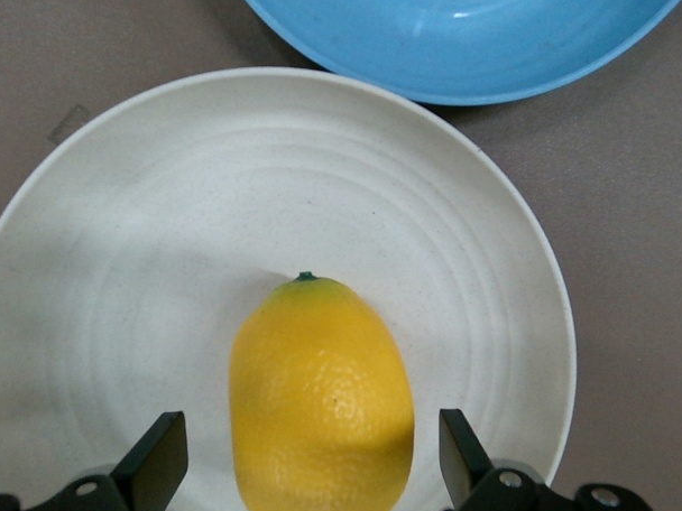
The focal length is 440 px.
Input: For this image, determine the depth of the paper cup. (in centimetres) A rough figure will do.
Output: not in view
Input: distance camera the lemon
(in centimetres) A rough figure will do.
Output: approximately 13 centimetres
